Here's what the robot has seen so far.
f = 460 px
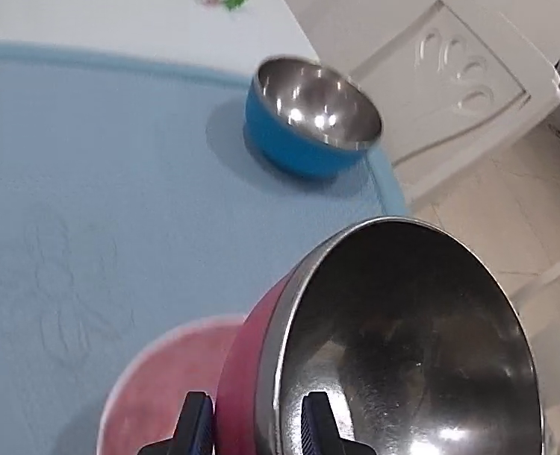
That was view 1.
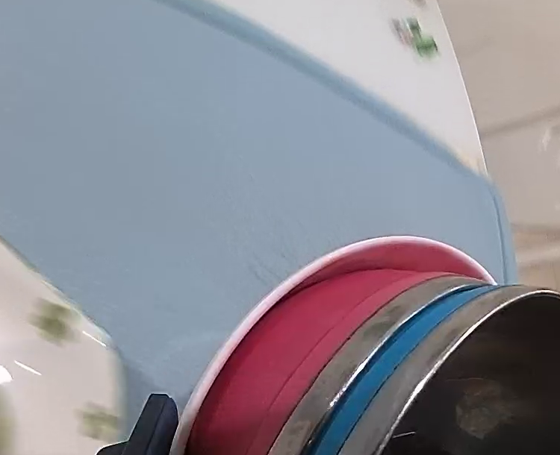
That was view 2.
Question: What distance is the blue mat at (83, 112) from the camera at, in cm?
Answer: I'd estimate 29.7cm.

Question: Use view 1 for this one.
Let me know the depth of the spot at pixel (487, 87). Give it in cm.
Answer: 67.3cm.

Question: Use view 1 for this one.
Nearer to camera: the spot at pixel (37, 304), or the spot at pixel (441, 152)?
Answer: The spot at pixel (37, 304).

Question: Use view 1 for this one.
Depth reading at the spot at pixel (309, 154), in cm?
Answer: Around 35.5cm.

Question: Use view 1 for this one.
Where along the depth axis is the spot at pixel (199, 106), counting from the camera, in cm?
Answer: Around 40.9cm.

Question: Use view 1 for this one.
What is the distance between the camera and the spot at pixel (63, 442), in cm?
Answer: Roughly 19.7cm.

